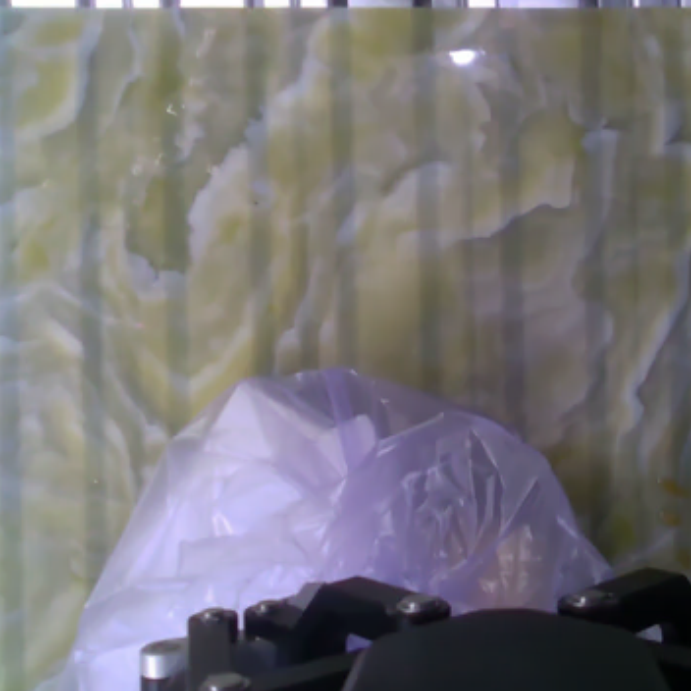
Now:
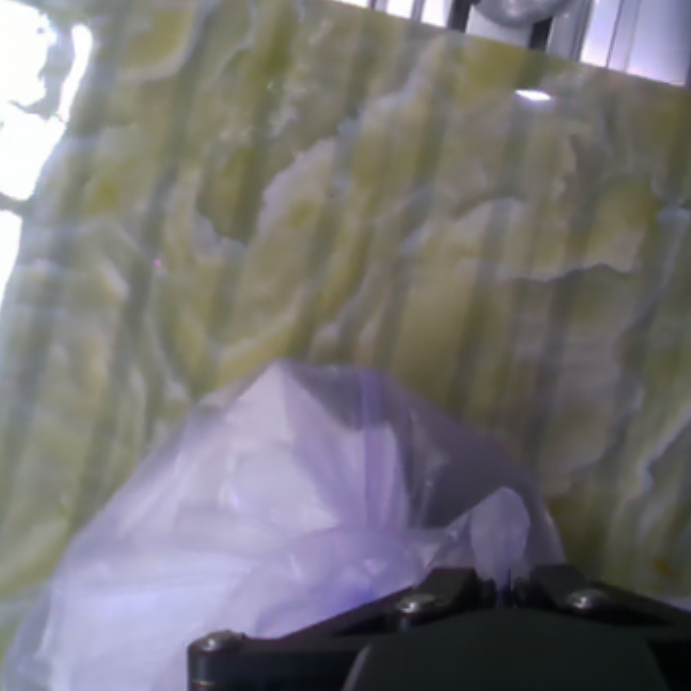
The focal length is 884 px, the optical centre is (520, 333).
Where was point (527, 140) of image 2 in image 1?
[435, 100]
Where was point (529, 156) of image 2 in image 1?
[441, 115]
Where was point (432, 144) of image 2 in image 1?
[343, 128]
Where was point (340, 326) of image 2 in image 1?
[298, 331]
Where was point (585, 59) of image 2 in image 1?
[474, 4]
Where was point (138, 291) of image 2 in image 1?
[91, 345]
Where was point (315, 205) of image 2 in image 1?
[242, 216]
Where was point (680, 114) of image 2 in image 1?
[581, 36]
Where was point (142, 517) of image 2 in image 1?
[144, 561]
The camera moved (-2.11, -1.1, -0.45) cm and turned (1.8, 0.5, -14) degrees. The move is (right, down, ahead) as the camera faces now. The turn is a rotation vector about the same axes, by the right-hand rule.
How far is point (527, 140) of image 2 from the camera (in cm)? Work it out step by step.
In image 1: (435, 100)
Lens distortion: small
With the camera's turn undone = (435, 100) rotated by (-1.8, -0.5, 14) degrees = (483, 115)
Disparity in x = 483 - 527 = -44 px
Pixels from centre = 483 - 520 = -37 px
Depth = (focal length × move right - pixels from centre × move ahead) / disparity = (884 × (-2.11) - (-37) × (-0.45)) / (-44) = (-1865.24 - 16.65) / (-44) = -1881.89 / (-44) = 42.8 cm
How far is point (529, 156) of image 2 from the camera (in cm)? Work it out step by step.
In image 1: (441, 115)
Lens distortion: small
With the camera's turn undone = (441, 115) rotated by (-1.8, -0.5, 14) degrees = (485, 130)
Disparity in x = 485 - 529 = -44 px
Pixels from centre = 485 - 520 = -35 px
Depth = (focal length × move right - pixels from centre × move ahead) / disparity = (884 × (-2.11) - (-35) × (-0.45)) / (-44) = (-1865.24 - 15.75) / (-44) = -1880.99 / (-44) = 42.7 cm
